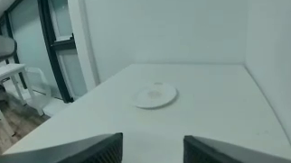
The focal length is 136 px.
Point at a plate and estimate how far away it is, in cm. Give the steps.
Pixel: (156, 97)
Opposite edges: (132, 100), (177, 91)
Apparent span = √((177 − 132)² + (100 − 91)²) = 46 px
Physical span ≈ 14.3 cm
Distance from the camera = focal length × physical span ÷ apparent span = 136 × 14.3 ÷ 46 = 42.3 cm
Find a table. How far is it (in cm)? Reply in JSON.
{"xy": [241, 99], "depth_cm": 34.5}
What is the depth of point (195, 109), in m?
0.342
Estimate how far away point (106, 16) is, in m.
0.774
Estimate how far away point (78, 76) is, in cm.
156.7
